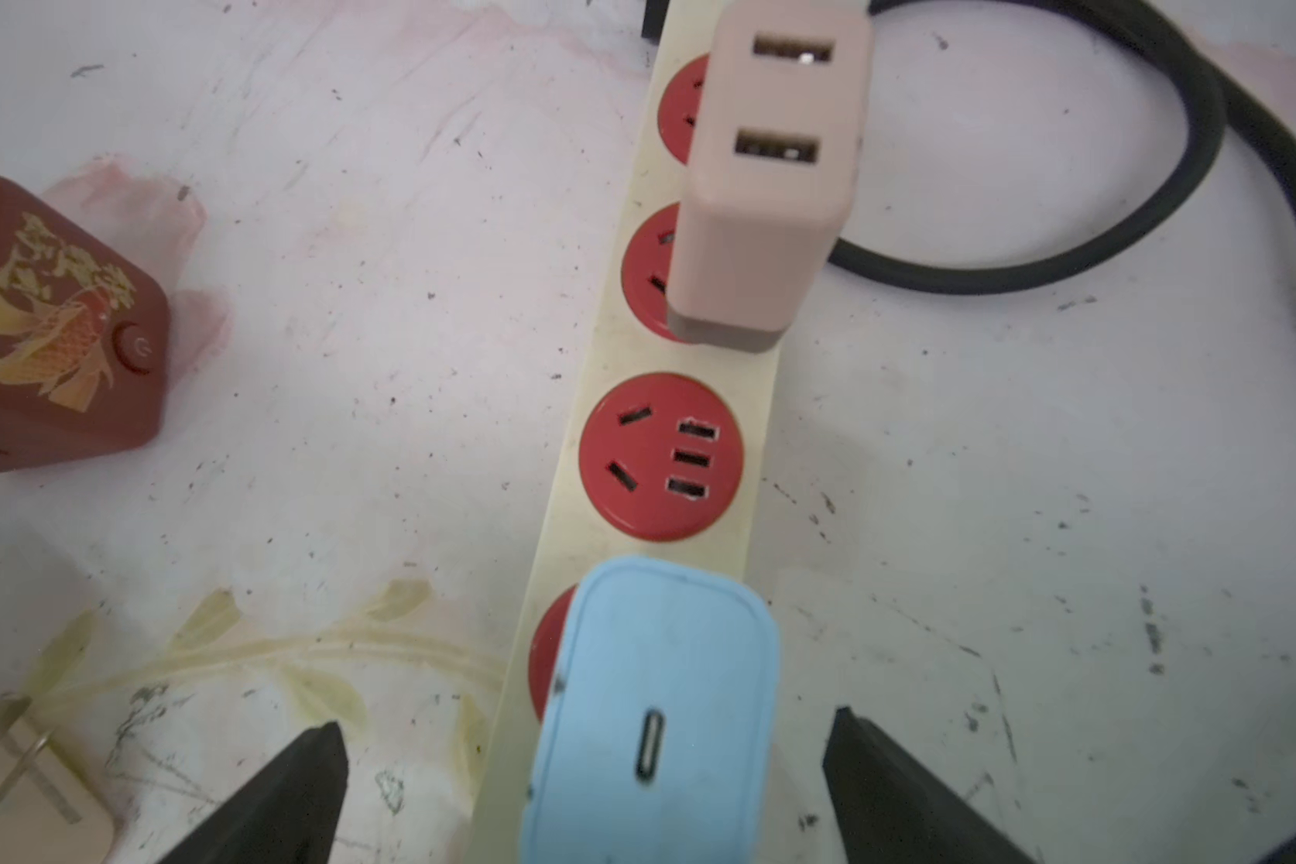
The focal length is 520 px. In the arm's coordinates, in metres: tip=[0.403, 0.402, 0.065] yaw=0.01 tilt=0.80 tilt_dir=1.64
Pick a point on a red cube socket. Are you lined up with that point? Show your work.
Red cube socket: at (661, 437)
Spot straight below the gripper: (582, 752)
Error right in the picture ≈ 0.018 m
Error up in the picture ≈ 0.059 m
Picture right, in the arm's axes = (cos(yaw), sin(yaw)) = (cos(0.01), sin(0.01)) = (1.000, 0.010)
Picture up, in the arm's axes = (-sin(yaw), cos(yaw)) = (-0.010, 1.000)
Move = error right × picture right + error up × picture up = 0.018 × (1.000, 0.010) + 0.059 × (-0.010, 1.000) = (0.017, 0.059) m
Target = tip + move = (0.403, 0.402) + (0.017, 0.059) = (0.420, 0.461) m
Distance to move = √(0.017² + 0.059²) = 0.061 m
Lined up (within 0.02 m)? 0.061 ≥ 0.02, so no
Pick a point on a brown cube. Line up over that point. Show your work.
Brown cube: at (6, 327)
Spot straight below the gripper: (582, 752)
Error right in the picture ≈ -0.140 m
Error up in the picture ≈ 0.084 m
Picture right, in the arm's axes = (cos(yaw), sin(yaw)) = (cos(0.01), sin(0.01)) = (1.000, 0.010)
Picture up, in the arm's axes = (-sin(yaw), cos(yaw)) = (-0.010, 1.000)
Move = error right × picture right + error up × picture up = -0.140 × (1.000, 0.010) + 0.084 × (-0.010, 1.000) = (-0.141, 0.083) m
Target = tip + move = (0.403, 0.402) + (-0.141, 0.083) = (0.262, 0.485) m
Distance to move = √((-0.141)² + 0.083²) = 0.164 m
Lined up before the move (within 0.02 m)? 0.164 ≥ 0.02, so no
